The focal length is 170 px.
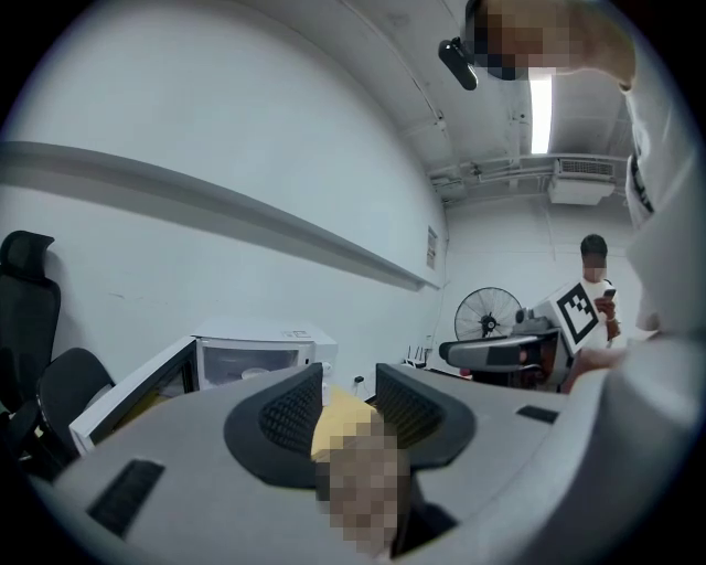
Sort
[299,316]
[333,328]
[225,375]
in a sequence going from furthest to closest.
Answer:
[333,328], [299,316], [225,375]

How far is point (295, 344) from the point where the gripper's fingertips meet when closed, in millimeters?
449

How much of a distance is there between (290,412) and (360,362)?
1472mm

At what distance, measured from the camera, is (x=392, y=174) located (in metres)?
1.437

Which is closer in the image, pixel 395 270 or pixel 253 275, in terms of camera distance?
pixel 253 275

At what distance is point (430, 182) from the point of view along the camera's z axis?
7.442ft

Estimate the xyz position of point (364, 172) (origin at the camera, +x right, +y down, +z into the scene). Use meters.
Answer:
(0.089, -0.836, 1.144)

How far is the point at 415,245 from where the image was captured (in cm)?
177.7

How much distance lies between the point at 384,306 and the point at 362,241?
2.528 ft

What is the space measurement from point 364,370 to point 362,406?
97.3cm

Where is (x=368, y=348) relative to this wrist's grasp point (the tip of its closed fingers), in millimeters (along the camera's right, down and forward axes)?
(140, 568, 1366)

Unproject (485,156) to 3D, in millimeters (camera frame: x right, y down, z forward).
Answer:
(1788, -1688, 1559)

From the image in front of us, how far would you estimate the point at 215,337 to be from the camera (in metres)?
0.365

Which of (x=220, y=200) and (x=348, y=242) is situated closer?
(x=220, y=200)

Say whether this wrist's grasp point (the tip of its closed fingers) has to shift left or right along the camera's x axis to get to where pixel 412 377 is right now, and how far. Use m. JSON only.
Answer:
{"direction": "right", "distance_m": 0.026}

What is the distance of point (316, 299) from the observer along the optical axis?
1.060m

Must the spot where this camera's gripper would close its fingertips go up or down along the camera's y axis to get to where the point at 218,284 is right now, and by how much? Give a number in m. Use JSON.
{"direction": "up", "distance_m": 0.040}

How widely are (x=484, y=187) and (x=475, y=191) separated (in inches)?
6.86

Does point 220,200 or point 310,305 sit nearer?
point 220,200

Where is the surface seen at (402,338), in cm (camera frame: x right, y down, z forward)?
(60.2, 69.9, 193.6)

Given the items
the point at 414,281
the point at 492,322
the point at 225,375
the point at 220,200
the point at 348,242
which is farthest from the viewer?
the point at 414,281

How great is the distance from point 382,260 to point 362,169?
2.481 feet

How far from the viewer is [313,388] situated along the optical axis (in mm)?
101

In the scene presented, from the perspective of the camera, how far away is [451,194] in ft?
8.167

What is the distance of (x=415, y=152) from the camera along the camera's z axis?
6.184 ft

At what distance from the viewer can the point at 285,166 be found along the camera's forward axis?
0.703 metres

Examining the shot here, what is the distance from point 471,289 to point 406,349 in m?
1.397
